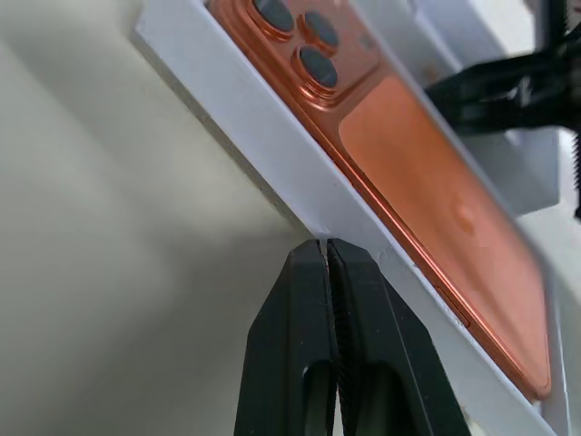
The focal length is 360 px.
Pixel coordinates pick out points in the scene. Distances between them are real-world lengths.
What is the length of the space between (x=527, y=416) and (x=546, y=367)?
0.066 feet

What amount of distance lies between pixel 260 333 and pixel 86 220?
47 mm

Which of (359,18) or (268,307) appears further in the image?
(359,18)

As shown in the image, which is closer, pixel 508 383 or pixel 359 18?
pixel 508 383

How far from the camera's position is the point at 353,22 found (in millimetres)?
134

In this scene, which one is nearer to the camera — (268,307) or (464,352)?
(268,307)

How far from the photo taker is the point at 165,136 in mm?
94

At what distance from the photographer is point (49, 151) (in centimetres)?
7.8

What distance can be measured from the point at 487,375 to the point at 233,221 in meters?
0.08

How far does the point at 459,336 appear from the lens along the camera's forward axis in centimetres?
9.4

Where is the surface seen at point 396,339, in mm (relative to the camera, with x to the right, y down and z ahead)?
(18, 20, 60)

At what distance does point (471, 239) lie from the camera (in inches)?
4.51

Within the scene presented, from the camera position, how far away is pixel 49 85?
0.271 feet

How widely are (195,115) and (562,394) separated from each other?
13.6 centimetres

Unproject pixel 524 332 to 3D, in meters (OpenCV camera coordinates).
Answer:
(0.071, 0.034, 0.108)

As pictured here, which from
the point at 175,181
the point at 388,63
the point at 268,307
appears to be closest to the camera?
the point at 268,307

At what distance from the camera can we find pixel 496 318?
102 mm

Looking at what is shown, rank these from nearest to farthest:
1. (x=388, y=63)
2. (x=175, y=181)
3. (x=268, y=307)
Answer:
(x=268, y=307) → (x=175, y=181) → (x=388, y=63)

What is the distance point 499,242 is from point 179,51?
12.2cm

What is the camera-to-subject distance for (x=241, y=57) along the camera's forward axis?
0.09 metres

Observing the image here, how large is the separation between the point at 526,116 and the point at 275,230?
12.6 centimetres

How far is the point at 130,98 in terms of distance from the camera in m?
0.09

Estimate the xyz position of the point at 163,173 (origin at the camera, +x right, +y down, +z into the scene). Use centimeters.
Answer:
(-3.2, -1.2, 9.0)
